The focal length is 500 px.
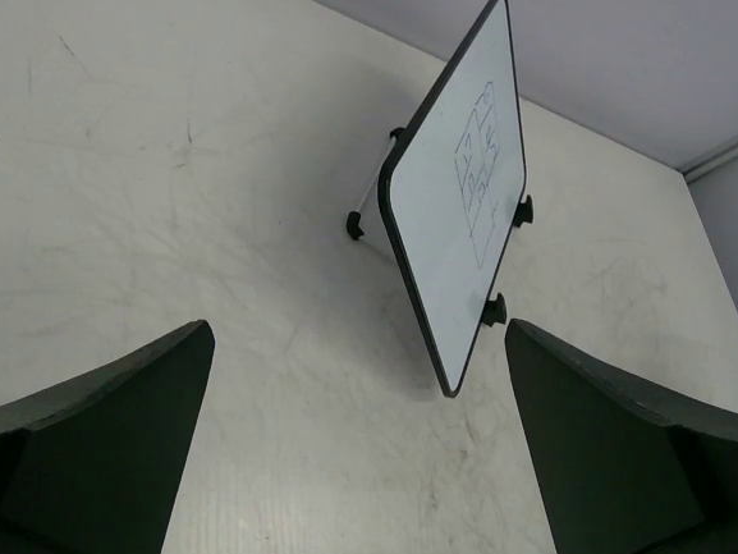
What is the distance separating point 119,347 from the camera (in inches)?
11.88

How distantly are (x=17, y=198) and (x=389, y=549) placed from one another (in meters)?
0.331

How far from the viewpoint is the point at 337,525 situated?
327 mm

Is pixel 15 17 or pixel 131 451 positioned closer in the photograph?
pixel 131 451

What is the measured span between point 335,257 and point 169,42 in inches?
9.01

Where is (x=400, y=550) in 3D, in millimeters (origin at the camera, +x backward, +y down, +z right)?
(-343, 188, 22)

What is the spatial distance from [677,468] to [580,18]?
0.666m

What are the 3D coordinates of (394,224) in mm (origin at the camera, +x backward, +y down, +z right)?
(-278, -29, 14)

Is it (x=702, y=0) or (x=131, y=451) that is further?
(x=702, y=0)

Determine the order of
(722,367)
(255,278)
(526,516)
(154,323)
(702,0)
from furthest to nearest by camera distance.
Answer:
1. (722,367)
2. (702,0)
3. (526,516)
4. (255,278)
5. (154,323)

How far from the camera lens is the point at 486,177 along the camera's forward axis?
0.431m

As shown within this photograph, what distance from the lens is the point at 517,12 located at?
0.589 meters

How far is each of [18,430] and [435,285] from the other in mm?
286

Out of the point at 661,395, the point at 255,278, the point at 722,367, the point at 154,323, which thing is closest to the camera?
the point at 661,395

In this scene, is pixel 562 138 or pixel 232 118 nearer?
pixel 232 118

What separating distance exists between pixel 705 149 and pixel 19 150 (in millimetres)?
996

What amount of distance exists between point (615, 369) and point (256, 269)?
30.1 centimetres

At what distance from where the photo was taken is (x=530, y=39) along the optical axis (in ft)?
2.054

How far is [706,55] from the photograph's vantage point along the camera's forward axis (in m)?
0.669

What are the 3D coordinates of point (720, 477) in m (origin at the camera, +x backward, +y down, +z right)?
(-0.061, 0.024, 0.043)

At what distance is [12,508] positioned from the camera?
0.214 feet

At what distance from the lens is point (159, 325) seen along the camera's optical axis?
12.57 inches

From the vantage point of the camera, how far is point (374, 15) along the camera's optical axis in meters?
0.583
